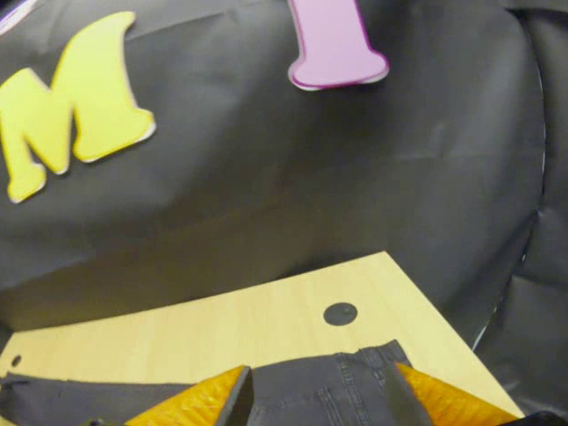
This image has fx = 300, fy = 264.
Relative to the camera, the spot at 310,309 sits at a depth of 0.447m.
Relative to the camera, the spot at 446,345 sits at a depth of 0.304m.
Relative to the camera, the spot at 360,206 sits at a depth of 0.513m.
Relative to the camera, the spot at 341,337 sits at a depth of 0.373m.
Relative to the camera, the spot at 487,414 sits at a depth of 0.060m.
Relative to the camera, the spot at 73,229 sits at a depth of 0.436m.
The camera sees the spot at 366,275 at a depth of 0.498m.
